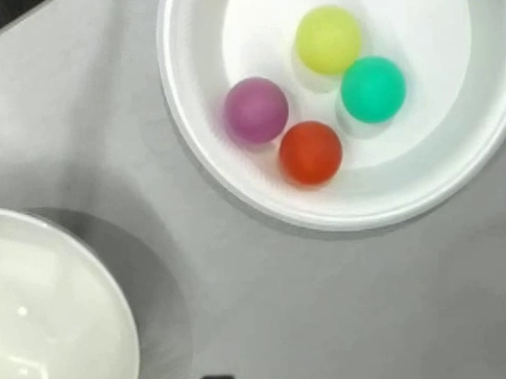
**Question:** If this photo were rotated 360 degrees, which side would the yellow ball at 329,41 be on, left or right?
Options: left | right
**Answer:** right

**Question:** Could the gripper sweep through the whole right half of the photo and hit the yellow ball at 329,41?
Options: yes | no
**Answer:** yes

